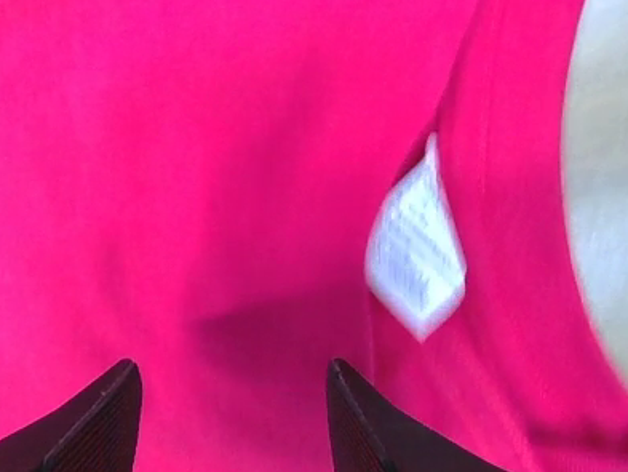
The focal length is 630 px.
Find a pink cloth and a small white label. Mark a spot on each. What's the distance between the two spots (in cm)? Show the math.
Pink cloth: at (53, 144), depth ≈ 16.4 cm
Small white label: at (416, 269), depth ≈ 14.2 cm
Gap in the image plane ≈ 9.6 cm
Depth gap = 16.4 − 14.2 = 2.2 cm
Distance = √(gap in the image plane² + depth gap²) = √(9.6² + 2.2²) = 9.8 cm
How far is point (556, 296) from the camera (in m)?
0.15
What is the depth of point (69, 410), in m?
0.11
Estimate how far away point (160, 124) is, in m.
0.16
